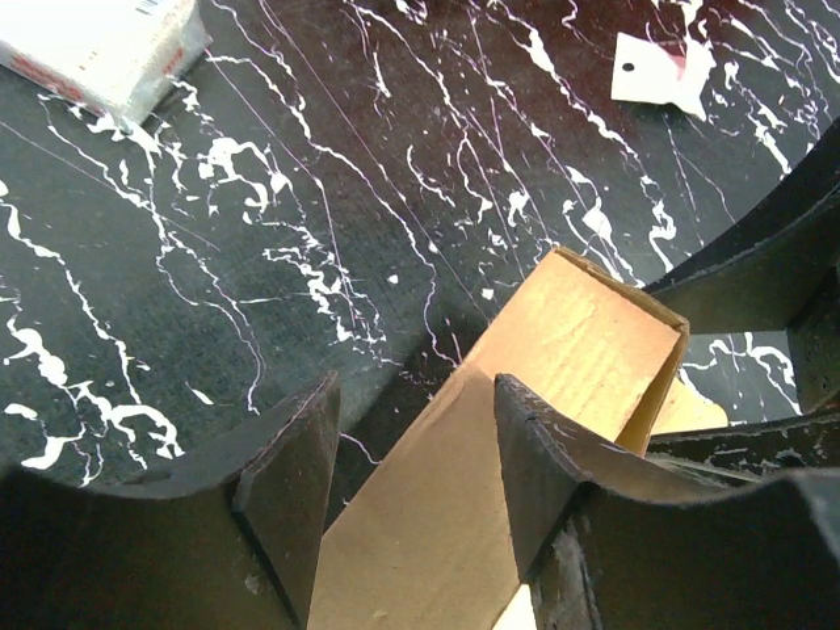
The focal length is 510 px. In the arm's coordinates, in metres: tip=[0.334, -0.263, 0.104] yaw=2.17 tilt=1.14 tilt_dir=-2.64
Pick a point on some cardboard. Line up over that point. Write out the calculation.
Cardboard: at (418, 554)
Going straight down, the gripper lands at: (373, 412)
Offset right in the picture ≈ 0.003 m
Offset up in the picture ≈ -0.046 m
Picture right, in the arm's axes = (cos(yaw), sin(yaw)) = (cos(2.17), sin(2.17)) = (-0.564, 0.826)
Picture up, in the arm's axes = (-sin(yaw), cos(yaw)) = (-0.826, -0.564)
Move = offset right * picture right + offset up * picture up = 0.003 * (-0.564, 0.826) + (-0.046) * (-0.826, -0.564) = (0.036, 0.028) m
Goal = tip + move = (0.334, -0.263) + (0.036, 0.028) = (0.370, -0.235) m
Length of the move = sqrt(0.036^2 + 0.028^2) = 0.046 m
Lined up to begin with (within 0.02 m)? 0.046 >= 0.02, so no
